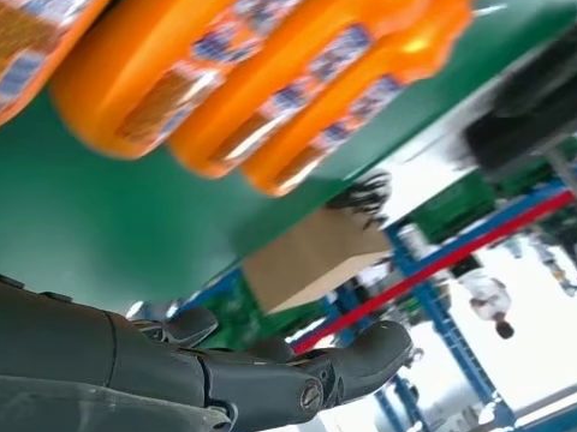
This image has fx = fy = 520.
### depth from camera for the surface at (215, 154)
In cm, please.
43.0 cm

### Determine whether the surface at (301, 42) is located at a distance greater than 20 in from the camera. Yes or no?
no

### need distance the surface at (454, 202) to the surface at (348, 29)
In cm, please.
231.2 cm

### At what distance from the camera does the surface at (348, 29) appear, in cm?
38.5 cm

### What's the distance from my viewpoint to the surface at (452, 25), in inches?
18.8 in

